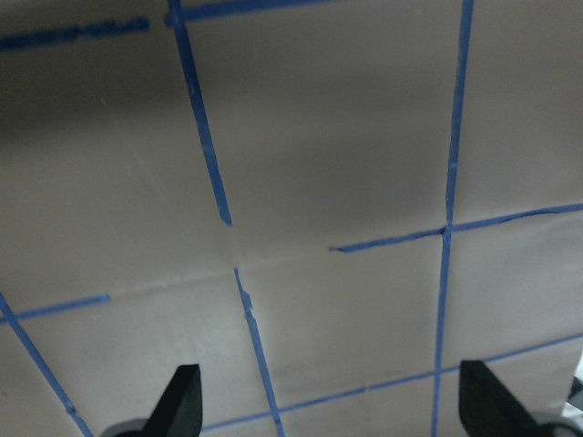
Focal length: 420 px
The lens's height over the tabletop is 37 centimeters.
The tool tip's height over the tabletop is 25 centimeters.
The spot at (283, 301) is 0 centimeters above the tabletop.
